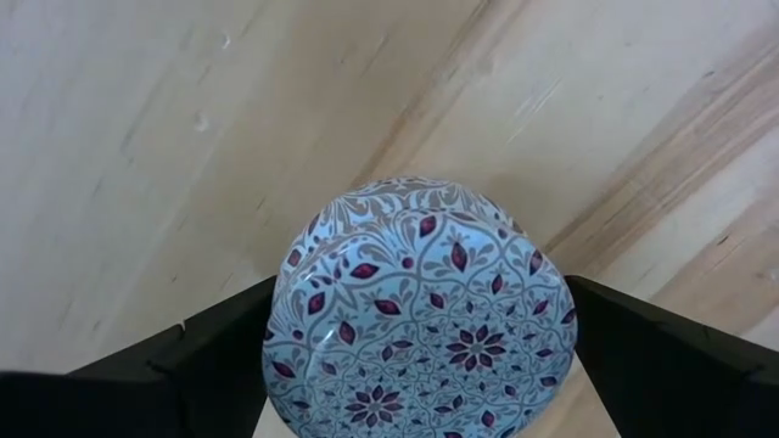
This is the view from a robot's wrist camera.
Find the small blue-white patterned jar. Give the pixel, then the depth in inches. column 419, row 329, 2.8 inches
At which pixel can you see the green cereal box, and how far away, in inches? Green cereal box not visible.
